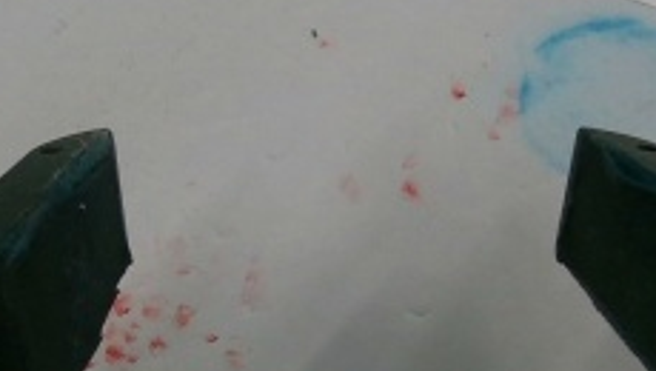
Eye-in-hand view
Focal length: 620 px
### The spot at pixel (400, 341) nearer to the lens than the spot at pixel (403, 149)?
Yep.

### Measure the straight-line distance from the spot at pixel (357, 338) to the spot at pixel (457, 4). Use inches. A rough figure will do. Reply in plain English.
distance from the spot at pixel (357, 338) to the spot at pixel (457, 4) is roughly 4 inches

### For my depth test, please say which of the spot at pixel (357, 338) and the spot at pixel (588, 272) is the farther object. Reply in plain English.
Measured from the camera, the farther of the spot at pixel (357, 338) and the spot at pixel (588, 272) is the spot at pixel (357, 338).

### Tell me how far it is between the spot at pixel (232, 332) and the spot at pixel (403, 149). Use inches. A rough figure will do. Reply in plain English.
Straight-line distance, the spot at pixel (232, 332) to the spot at pixel (403, 149): 2 inches.

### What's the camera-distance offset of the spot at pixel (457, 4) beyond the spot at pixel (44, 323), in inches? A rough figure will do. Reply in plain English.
Behind the spot at pixel (44, 323), at a greater camera distance, sits the spot at pixel (457, 4), by 4 inches.

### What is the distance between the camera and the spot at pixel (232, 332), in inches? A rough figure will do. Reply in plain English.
Relative to the camera, the spot at pixel (232, 332) sits at a depth of 5 inches.

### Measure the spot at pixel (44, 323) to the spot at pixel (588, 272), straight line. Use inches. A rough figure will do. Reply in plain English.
Going straight from the spot at pixel (44, 323) to the spot at pixel (588, 272) covers 3 inches.

